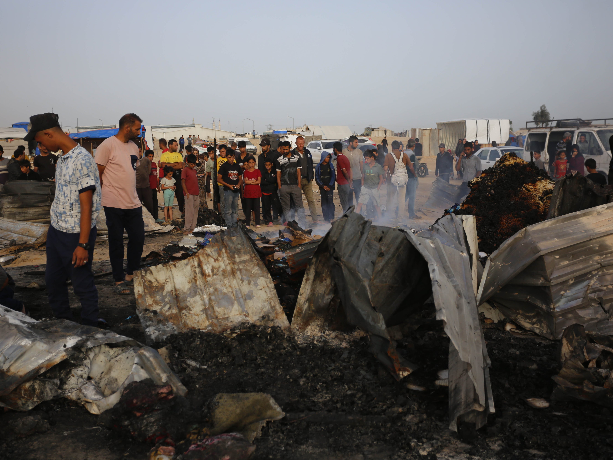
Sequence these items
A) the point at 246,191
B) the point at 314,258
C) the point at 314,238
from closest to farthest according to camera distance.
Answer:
the point at 314,258 < the point at 314,238 < the point at 246,191

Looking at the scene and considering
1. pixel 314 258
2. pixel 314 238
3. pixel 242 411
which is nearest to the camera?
pixel 242 411

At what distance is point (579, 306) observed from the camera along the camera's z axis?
3575mm

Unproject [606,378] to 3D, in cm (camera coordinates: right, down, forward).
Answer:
(181, 90, 262)

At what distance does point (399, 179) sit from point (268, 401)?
7.87m

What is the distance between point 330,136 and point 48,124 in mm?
38740

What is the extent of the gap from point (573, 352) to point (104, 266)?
5.86 m

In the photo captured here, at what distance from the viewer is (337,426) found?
2491 millimetres

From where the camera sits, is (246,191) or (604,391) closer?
(604,391)

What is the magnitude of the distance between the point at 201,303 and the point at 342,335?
1.22 m

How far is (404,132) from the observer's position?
61.1m

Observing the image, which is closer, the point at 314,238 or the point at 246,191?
the point at 314,238

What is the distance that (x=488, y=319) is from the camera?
3927mm

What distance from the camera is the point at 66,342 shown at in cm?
266

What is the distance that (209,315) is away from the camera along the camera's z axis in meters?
3.63

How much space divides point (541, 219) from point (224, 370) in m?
4.25

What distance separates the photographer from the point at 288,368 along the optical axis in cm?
314

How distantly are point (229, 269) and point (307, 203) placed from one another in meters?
9.58

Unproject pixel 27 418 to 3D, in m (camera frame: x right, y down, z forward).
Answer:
(-1.57, 1.06, 2.42)

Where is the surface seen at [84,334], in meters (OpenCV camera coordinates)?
(-1.42, 0.67, 2.76)

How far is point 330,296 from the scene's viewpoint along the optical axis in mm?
3538

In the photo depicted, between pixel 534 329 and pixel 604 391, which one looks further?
pixel 534 329

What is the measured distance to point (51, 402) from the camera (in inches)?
104
